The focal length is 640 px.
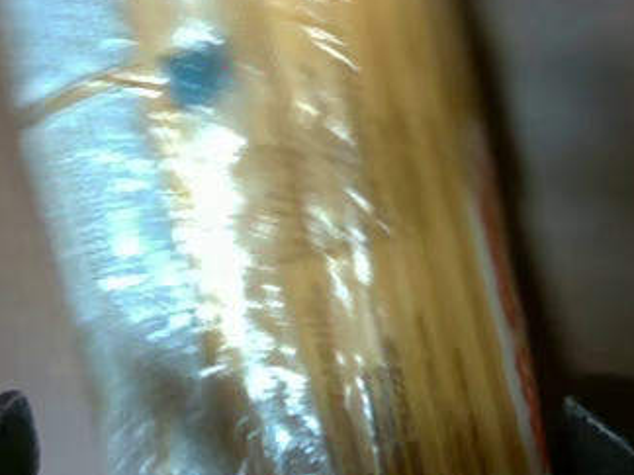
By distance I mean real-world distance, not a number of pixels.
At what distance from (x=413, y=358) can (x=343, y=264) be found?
0.066 ft

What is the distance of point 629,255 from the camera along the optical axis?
100 millimetres

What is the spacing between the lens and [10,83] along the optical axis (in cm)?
16.0

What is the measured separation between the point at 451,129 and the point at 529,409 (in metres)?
0.05

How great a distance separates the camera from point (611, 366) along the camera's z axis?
0.10m

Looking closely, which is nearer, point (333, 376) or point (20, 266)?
point (333, 376)

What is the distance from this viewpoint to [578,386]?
0.11m

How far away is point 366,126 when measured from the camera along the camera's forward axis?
0.11 metres

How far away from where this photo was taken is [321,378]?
0.12 meters

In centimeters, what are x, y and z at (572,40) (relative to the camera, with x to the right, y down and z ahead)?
(4.0, -3.1, 9.9)

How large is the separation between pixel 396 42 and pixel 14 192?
0.371ft

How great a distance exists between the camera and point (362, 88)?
0.357 ft

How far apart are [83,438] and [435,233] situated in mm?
113

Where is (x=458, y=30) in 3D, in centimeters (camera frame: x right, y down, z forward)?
(2.4, -3.5, 10.6)

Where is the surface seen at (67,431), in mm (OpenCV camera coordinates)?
(-67, 51, 169)

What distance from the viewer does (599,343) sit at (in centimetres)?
10.5

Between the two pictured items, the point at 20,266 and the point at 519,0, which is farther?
the point at 20,266

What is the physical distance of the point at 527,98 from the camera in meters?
0.10

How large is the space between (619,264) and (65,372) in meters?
0.13

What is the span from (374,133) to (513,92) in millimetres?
24
